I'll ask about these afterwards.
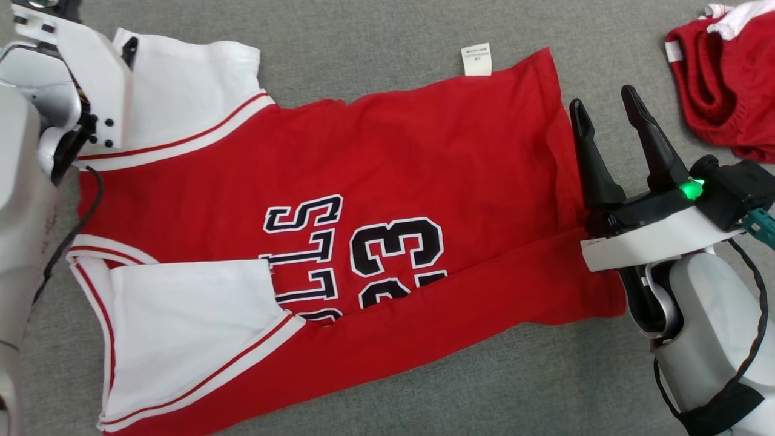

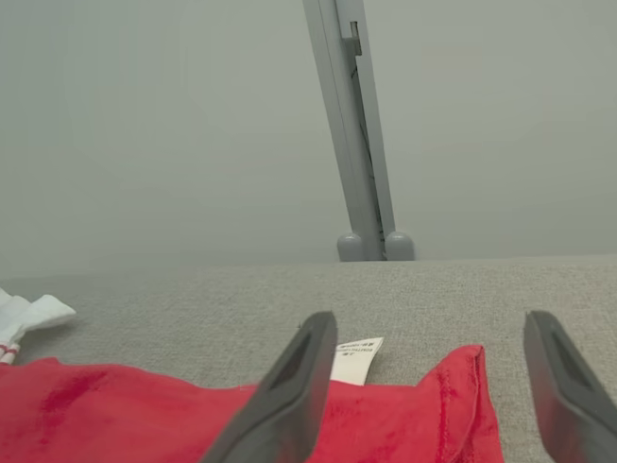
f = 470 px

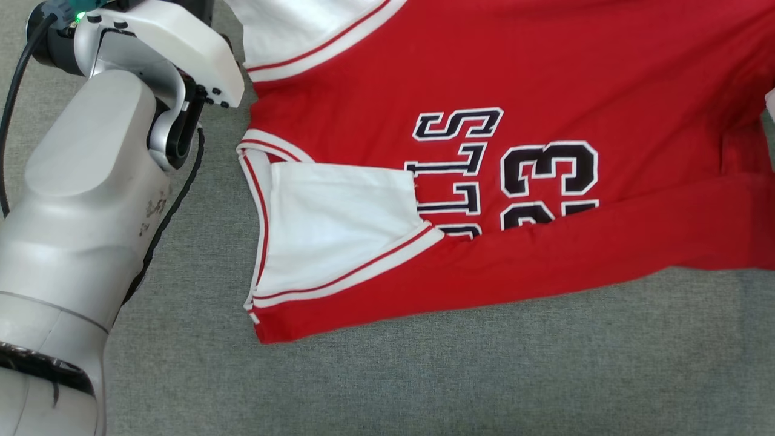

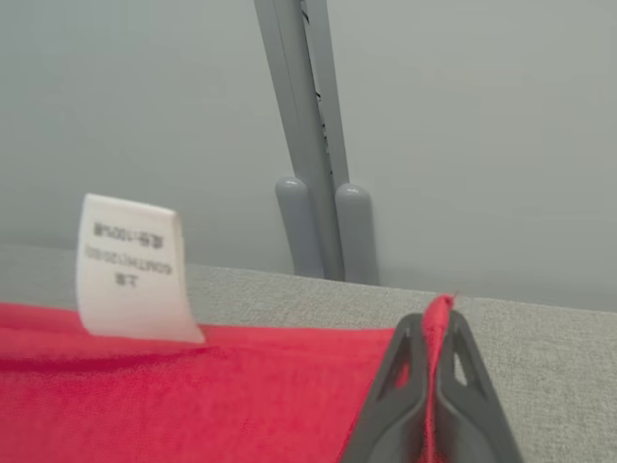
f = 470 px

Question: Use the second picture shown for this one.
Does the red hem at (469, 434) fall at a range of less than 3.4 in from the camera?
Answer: No.

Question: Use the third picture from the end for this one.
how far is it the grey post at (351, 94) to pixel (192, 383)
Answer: Around 17.5 in.

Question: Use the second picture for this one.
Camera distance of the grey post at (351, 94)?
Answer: Looks like 23.3 in.

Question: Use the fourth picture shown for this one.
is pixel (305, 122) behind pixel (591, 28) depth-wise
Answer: Yes.

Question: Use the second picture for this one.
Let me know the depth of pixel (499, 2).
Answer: Roughly 19.0 in.

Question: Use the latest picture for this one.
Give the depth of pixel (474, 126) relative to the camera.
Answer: The depth is 16.7 in.

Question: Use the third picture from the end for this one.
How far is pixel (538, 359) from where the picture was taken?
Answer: 3.3 in.

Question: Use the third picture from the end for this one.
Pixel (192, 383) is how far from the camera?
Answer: About 9.3 in from the camera.

